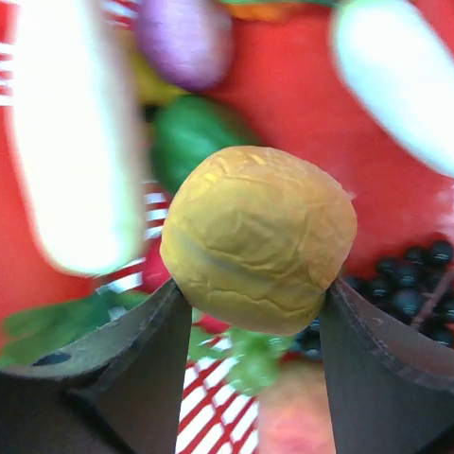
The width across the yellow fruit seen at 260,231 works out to 5.2 cm.
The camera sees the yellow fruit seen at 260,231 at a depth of 10.7 cm.
